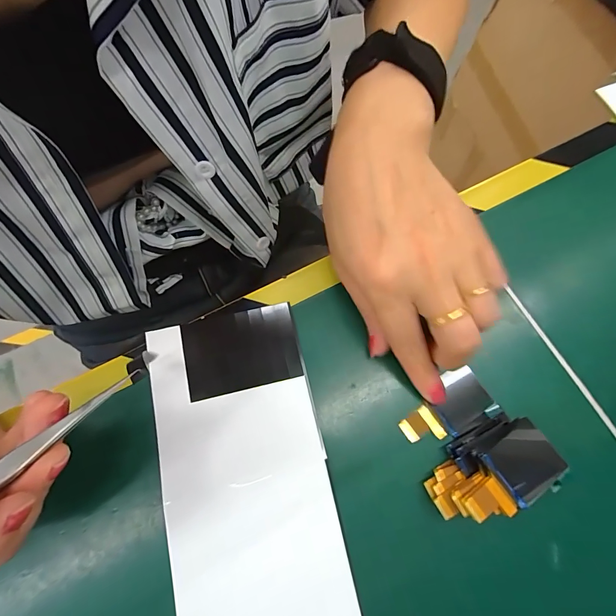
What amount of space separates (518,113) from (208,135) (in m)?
0.84

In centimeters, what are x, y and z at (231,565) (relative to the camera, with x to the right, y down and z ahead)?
(-3.8, 12.9, 17.5)

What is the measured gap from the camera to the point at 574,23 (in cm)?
63.2

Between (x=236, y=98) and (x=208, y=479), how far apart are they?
0.21 meters

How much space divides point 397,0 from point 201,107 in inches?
5.76

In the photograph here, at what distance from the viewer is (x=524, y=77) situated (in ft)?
2.46

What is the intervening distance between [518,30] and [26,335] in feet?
4.50

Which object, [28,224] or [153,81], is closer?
[153,81]

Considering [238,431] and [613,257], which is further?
[613,257]

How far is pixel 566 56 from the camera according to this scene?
0.65 m

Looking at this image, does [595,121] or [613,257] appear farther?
[595,121]

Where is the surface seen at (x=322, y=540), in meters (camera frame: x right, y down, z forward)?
(0.007, 0.118, 0.178)

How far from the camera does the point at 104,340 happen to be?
362 millimetres

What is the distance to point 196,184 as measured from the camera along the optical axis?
0.771 ft

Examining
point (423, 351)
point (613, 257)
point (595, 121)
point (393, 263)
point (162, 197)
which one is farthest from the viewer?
point (595, 121)

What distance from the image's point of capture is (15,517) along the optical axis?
119 millimetres

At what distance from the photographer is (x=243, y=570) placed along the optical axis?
0.575 ft

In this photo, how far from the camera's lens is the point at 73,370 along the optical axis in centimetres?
98.9

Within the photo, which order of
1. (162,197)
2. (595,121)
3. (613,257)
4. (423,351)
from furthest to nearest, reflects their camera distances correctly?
(595,121)
(613,257)
(162,197)
(423,351)

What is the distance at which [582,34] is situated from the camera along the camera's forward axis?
2.029 feet

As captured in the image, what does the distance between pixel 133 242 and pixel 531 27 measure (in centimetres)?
89.8

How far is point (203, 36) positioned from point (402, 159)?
0.363 ft

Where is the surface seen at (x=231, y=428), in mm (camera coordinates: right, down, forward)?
(-42, 66, 193)
